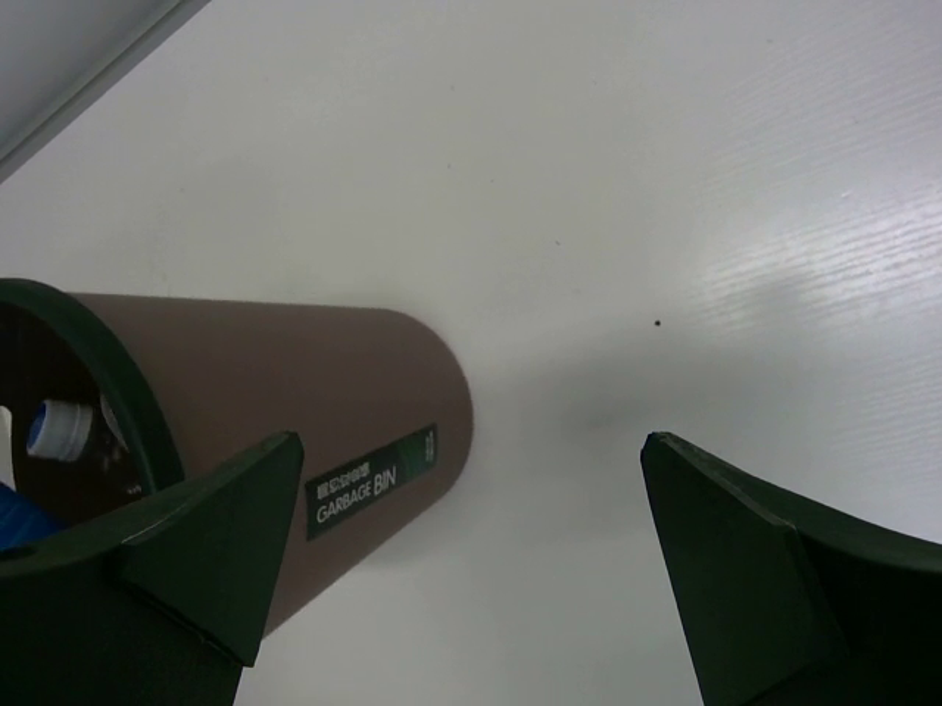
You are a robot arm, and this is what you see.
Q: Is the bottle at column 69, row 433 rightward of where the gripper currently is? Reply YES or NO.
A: NO
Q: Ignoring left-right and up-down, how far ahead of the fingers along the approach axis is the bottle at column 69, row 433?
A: 8.2cm
